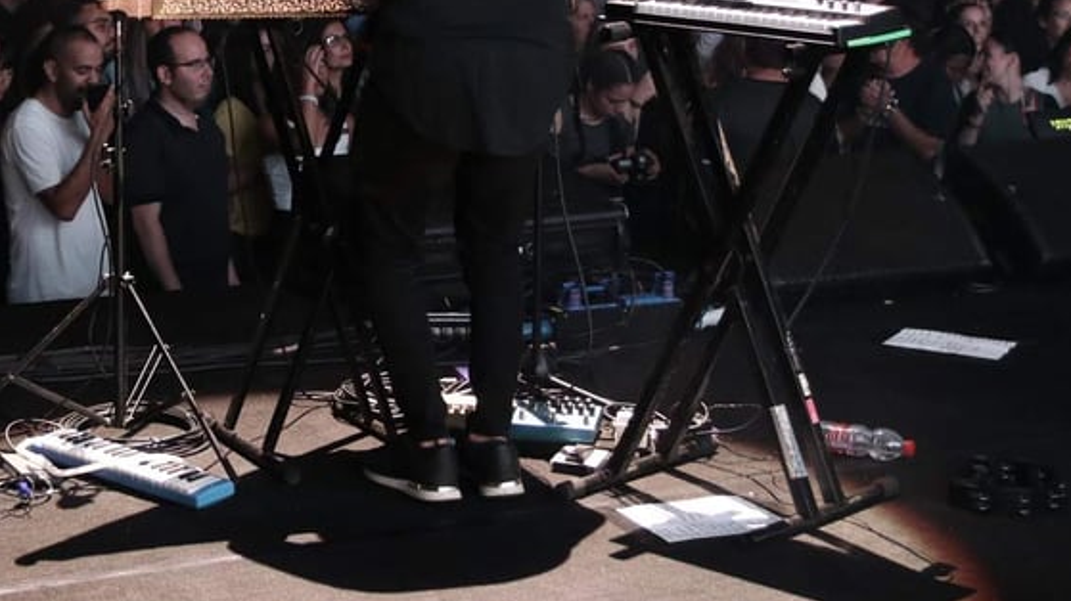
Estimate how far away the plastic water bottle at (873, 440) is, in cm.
337.5
